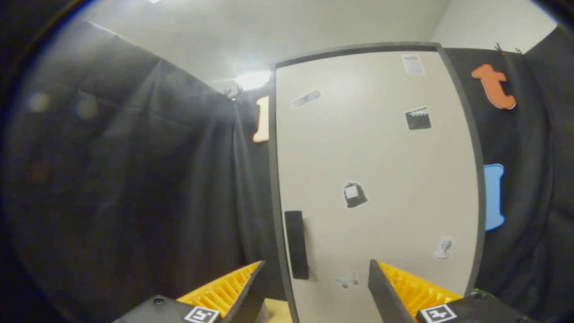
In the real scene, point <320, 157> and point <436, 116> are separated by 221 millimetres, point to point.
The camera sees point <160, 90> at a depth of 764 millimetres.
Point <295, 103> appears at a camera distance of 401 millimetres.
